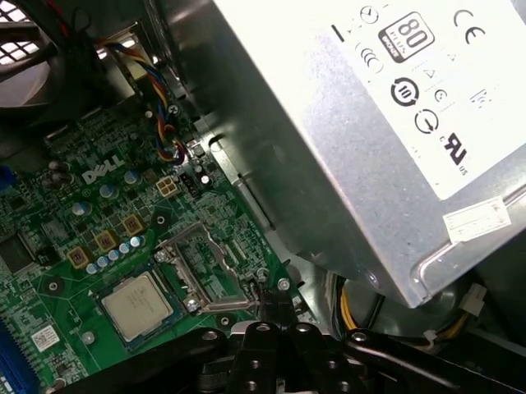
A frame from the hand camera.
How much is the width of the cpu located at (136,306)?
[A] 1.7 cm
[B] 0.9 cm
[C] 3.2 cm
[C]

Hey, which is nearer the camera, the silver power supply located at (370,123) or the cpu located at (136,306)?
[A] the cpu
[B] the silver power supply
[B]

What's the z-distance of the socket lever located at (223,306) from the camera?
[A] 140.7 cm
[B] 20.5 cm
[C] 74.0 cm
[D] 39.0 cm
[B]

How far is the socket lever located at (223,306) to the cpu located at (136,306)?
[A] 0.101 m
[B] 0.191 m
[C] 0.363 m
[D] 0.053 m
[D]

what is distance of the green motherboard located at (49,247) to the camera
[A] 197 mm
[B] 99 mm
[A]

